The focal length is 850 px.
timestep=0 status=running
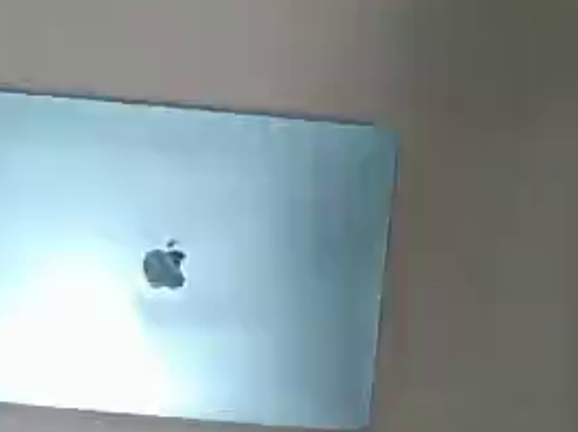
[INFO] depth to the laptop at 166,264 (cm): 58
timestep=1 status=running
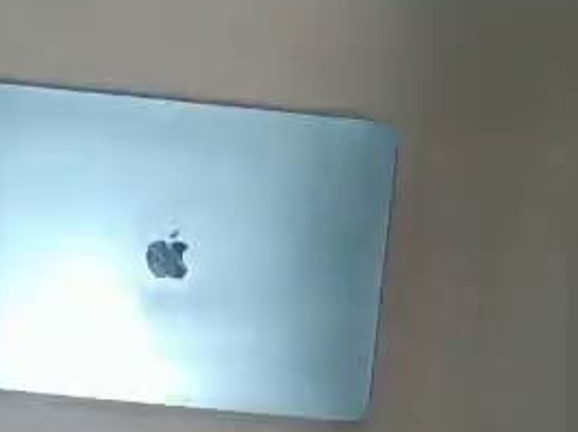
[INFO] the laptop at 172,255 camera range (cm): 59
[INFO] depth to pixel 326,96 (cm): 61
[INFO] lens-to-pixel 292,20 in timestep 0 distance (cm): 60
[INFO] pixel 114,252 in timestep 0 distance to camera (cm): 58
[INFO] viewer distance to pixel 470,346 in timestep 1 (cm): 61
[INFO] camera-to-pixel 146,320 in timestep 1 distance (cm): 59
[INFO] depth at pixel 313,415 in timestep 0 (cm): 59
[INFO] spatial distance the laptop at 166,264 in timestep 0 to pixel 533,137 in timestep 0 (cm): 27
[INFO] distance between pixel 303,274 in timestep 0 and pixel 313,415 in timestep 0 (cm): 10
